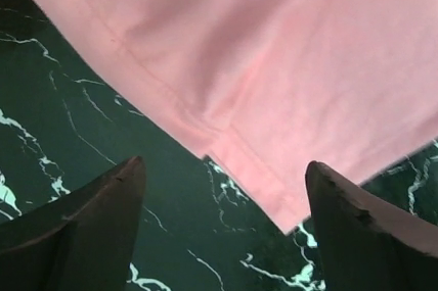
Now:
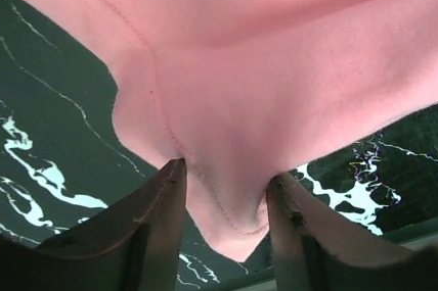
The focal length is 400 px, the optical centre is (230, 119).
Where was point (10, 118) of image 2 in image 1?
[59, 178]
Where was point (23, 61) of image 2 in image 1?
[81, 131]
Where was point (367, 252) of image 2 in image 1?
on the gripper
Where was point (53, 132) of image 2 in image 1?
hidden
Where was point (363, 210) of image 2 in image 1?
hidden
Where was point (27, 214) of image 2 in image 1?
hidden
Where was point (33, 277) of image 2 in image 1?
on the gripper
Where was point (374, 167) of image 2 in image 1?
hidden
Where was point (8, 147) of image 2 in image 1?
hidden
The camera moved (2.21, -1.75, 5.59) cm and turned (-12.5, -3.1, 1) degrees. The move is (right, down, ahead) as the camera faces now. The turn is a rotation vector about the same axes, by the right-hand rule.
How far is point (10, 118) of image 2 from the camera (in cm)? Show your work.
Same point in image 1: (59, 178)
Lens distortion: small
With the camera's turn undone = (59, 178) rotated by (12.5, 3.1, -1) degrees = (86, 93)
Shift in x = 86 − 10 = 76 px
Pixels from centre = 86 − 230 = -144 px
Depth = (focal length × move right − pixels from centre × move ahead) ÷ shift = (400 × 2.21 − (-144) × 5.59) ÷ 76 = (884 − (-804.96)) ÷ 76 = 1688.96 ÷ 76 = 22.2 cm
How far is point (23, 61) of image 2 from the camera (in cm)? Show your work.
Same point in image 1: (81, 131)
Lens distortion: small
With the camera's turn undone = (81, 131) rotated by (12.5, 3.1, -1) degrees = (102, 46)
Shift in x = 102 − 23 = 79 px
Pixels from centre = 102 − 230 = -128 px
Depth = (focal length × move right − pixels from centre × move ahead) ÷ shift = (400 × 2.21 − (-128) × 5.59) ÷ 79 = (884 − (-715.52)) ÷ 79 = 1599.52 ÷ 79 = 20.2 cm
